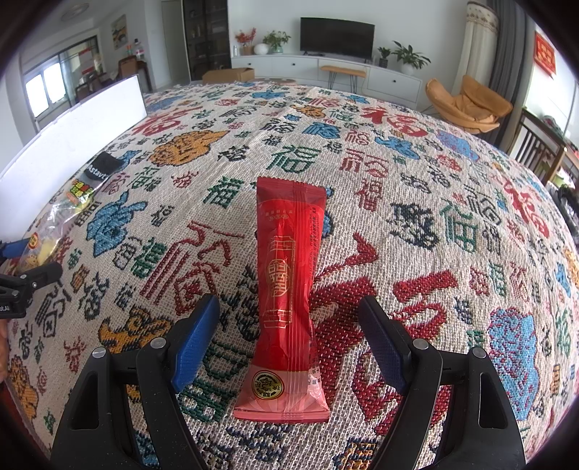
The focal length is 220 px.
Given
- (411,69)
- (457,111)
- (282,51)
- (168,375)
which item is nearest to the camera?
(168,375)

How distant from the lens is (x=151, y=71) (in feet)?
8.38

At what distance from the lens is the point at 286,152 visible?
8.50 inches

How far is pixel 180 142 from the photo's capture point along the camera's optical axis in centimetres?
24.1

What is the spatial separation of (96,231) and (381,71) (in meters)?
2.68

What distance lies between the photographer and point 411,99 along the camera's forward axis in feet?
5.94

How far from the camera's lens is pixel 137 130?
29.5cm

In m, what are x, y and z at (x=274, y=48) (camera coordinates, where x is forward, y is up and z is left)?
(1.996, 2.336, 0.143)

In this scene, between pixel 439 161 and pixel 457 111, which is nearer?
pixel 439 161

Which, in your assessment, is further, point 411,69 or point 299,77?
point 299,77

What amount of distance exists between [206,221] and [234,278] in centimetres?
5.5

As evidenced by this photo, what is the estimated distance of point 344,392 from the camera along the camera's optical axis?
0.286 feet

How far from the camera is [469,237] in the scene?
0.14 metres

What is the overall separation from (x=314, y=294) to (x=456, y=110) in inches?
69.31

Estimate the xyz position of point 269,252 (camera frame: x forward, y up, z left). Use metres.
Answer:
(0.097, -0.006, 0.007)

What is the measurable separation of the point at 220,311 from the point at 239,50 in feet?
10.72

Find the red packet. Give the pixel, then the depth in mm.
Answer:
[285, 289], 90 mm

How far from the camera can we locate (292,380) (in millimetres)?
75
